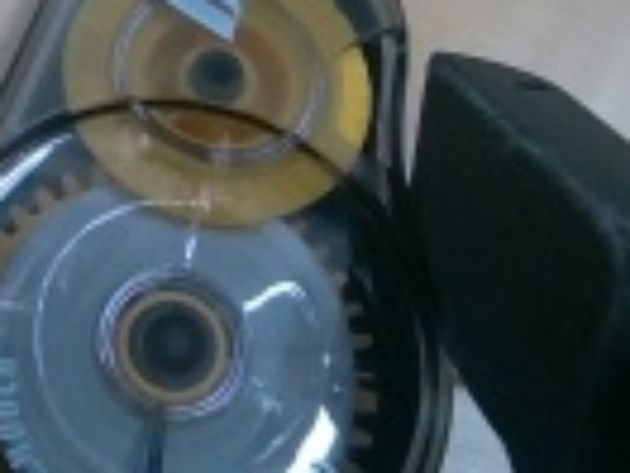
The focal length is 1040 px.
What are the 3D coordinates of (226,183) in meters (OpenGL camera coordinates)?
(-0.008, 0.004, -0.090)

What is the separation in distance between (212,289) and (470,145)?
0.081 feet

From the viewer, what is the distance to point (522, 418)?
87 mm

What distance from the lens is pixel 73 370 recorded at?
0.279 ft

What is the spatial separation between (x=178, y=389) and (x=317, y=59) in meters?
0.033

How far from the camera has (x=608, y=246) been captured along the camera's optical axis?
0.244ft

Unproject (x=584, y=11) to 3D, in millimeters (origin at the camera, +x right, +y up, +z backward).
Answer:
(32, 28, -134)

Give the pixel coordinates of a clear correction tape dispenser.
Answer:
(169, 355)

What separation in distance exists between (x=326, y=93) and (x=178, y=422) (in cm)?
3.3

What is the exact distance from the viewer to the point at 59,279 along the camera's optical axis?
8.6 cm

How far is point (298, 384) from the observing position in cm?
8.9

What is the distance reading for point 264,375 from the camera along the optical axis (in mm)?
88

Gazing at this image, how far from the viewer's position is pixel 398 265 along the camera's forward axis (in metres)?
0.095

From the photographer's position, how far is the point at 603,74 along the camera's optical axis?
0.131m
